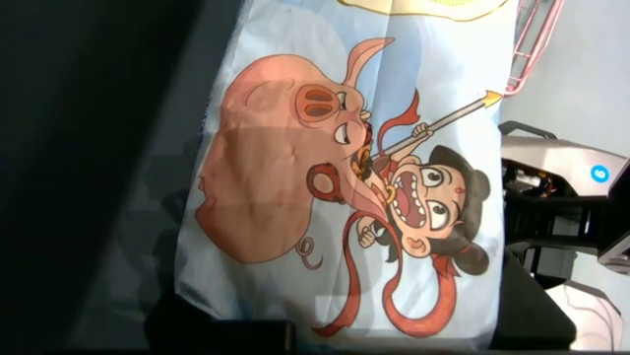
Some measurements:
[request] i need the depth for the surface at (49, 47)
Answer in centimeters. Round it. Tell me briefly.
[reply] Relative to the camera, the surface at (49, 47) sits at a depth of 20 centimeters.
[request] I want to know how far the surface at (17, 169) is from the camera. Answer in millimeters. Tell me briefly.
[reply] The distance from the camera to the surface at (17, 169) is 177 millimeters.
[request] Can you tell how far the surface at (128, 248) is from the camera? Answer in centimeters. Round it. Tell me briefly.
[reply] The distance from the camera to the surface at (128, 248) is 17 centimeters.
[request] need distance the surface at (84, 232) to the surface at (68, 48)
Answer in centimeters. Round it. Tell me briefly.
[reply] The real-world distance between the surface at (84, 232) and the surface at (68, 48) is approximately 12 centimeters.
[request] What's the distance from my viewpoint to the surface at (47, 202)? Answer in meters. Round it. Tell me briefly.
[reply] From the viewpoint of this photo, the surface at (47, 202) is 0.17 meters away.
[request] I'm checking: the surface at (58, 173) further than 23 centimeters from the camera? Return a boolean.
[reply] false
